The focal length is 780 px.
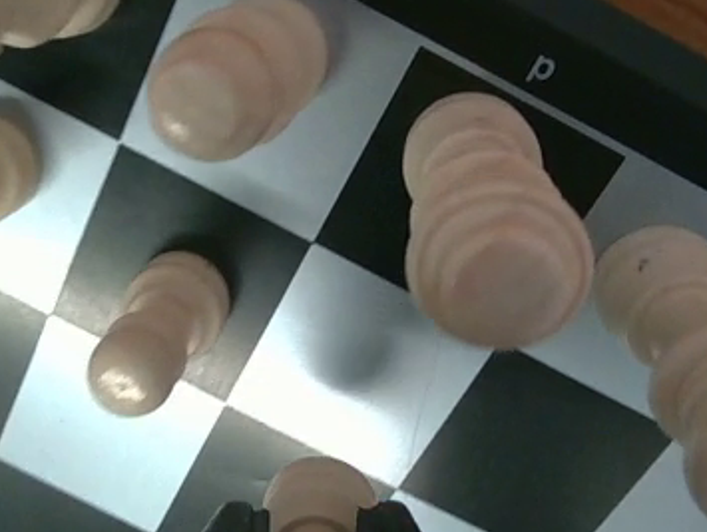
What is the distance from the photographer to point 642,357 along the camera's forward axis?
3.93 inches

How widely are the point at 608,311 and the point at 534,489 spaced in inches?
1.43

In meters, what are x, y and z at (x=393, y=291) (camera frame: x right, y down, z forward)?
(0.006, 0.004, 0.117)

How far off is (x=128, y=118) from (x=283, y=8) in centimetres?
2.9

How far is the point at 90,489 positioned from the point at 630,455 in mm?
91

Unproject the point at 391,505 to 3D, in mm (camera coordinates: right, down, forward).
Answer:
(4, 27, 88)

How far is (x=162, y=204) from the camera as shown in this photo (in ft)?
0.376

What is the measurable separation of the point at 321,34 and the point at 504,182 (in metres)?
0.044

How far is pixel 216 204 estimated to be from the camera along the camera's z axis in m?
0.114

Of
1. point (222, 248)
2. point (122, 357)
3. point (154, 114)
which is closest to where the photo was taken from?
point (154, 114)

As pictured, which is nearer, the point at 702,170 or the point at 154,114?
the point at 154,114

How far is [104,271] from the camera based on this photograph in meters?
0.119

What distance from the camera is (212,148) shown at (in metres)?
0.069

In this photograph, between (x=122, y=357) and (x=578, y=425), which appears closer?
(x=122, y=357)

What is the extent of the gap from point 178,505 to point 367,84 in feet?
0.259

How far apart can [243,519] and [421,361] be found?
0.046 m

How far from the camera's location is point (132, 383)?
94 mm

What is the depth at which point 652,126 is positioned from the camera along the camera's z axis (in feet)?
0.346

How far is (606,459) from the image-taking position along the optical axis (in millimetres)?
124

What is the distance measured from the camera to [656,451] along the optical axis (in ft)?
0.404

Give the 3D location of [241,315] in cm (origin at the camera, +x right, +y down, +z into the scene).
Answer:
(-1.7, 0.8, 12.0)

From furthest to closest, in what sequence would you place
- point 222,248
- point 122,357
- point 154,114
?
point 222,248 → point 122,357 → point 154,114
